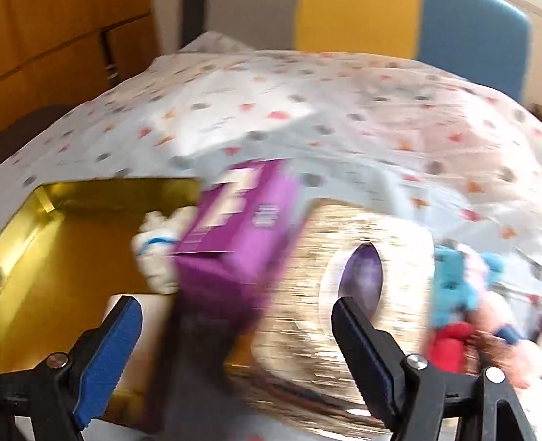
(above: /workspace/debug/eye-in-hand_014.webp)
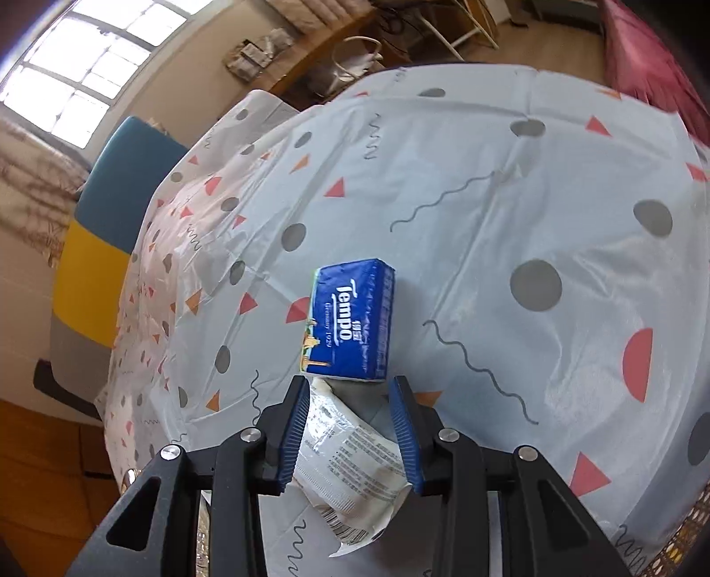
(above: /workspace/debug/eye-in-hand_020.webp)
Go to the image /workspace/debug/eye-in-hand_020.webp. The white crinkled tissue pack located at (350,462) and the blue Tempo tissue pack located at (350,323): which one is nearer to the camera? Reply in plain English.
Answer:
Looks like the white crinkled tissue pack.
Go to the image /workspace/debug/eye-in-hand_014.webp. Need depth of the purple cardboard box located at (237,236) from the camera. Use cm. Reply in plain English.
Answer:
Around 17.5 centimeters.
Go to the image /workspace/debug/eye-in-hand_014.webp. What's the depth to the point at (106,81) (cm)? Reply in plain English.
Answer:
113.7 centimeters.
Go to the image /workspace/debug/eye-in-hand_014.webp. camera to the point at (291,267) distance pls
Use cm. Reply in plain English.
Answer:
The camera is 20.7 centimeters from the point at (291,267).
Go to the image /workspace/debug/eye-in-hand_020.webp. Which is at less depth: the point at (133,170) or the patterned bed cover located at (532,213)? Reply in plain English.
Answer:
It's the patterned bed cover located at (532,213).
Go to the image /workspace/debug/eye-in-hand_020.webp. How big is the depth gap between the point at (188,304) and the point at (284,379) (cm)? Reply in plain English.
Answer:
The point at (188,304) is farther by 10.2 centimeters.
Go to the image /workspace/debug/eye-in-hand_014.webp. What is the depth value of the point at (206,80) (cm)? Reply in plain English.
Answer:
Its depth is about 60.8 centimeters.
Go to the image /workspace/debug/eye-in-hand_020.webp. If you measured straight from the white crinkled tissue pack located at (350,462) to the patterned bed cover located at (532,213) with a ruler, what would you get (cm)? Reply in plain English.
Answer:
They're about 18.1 centimeters apart.
